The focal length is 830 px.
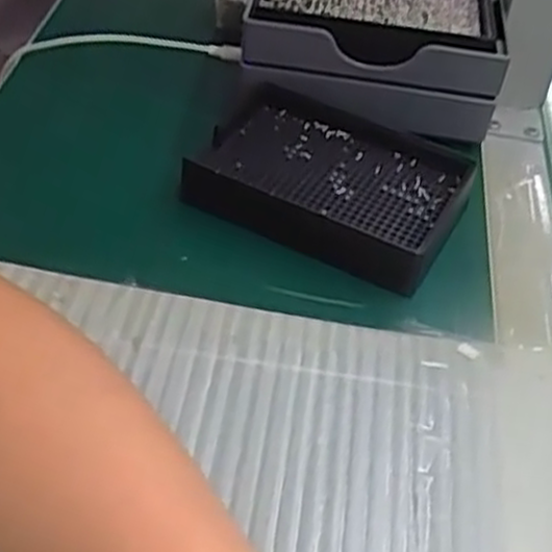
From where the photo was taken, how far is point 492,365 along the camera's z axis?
385mm

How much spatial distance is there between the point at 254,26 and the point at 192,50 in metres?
0.070

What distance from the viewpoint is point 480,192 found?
45.9cm

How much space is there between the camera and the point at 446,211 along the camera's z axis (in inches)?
16.99

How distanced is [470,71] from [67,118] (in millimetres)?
287

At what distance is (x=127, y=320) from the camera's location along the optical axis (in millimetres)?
390

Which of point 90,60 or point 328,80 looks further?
point 90,60

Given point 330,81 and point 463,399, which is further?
point 330,81

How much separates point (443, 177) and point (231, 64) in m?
0.159

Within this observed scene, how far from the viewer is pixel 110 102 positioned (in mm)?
571

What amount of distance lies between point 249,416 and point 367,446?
52 millimetres

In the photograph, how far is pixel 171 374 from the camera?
37.0 centimetres

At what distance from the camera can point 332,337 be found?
1.278 feet

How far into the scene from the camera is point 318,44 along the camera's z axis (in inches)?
18.32

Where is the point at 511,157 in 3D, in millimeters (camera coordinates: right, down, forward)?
(145, -73, 503)

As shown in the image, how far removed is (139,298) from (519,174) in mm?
237

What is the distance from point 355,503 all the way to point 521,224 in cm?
21.0

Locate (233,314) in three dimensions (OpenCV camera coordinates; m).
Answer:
(-0.020, 0.018, 0.393)

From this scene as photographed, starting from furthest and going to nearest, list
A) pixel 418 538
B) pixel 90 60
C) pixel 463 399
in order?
pixel 90 60, pixel 463 399, pixel 418 538

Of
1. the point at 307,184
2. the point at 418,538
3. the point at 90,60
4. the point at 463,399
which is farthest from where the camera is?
the point at 90,60

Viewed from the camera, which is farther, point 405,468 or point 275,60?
point 275,60

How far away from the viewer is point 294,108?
0.486m

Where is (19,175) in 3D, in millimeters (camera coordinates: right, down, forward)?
(-195, -76, 634)
